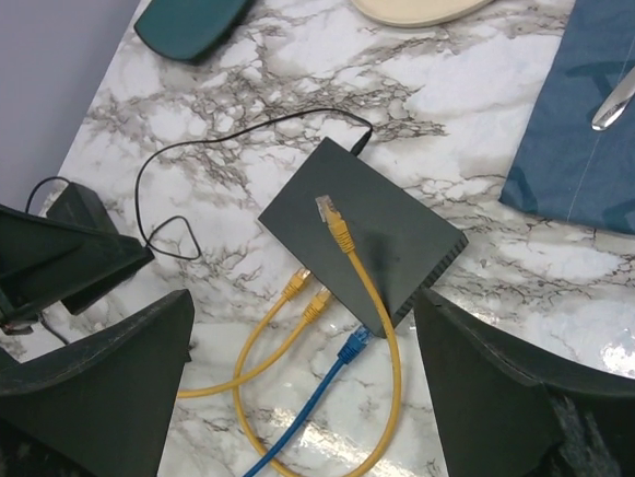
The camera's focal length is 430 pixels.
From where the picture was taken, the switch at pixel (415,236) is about 32.4 cm away.
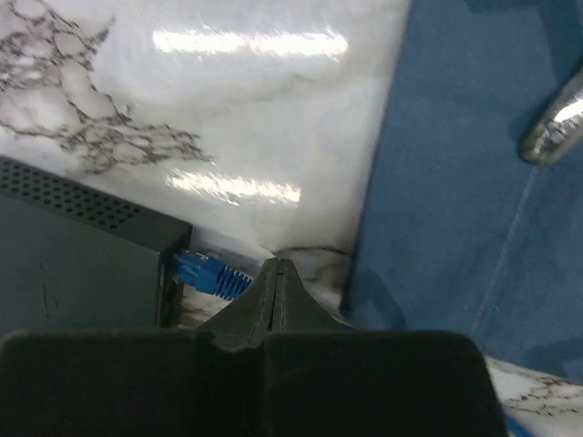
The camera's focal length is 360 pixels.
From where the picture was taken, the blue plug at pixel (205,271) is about 14.4 cm away.
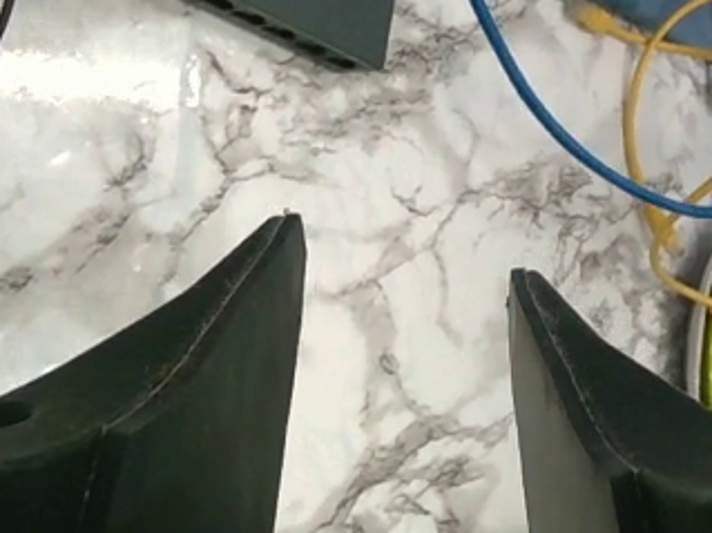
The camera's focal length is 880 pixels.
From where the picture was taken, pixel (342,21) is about 31.6 cm away.
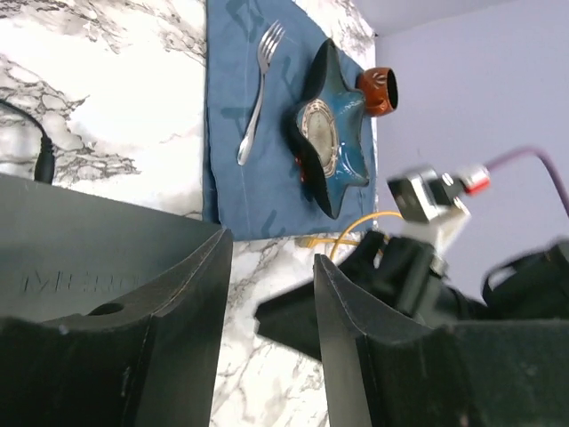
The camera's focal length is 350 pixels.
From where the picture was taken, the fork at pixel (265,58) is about 36.6 cm away.
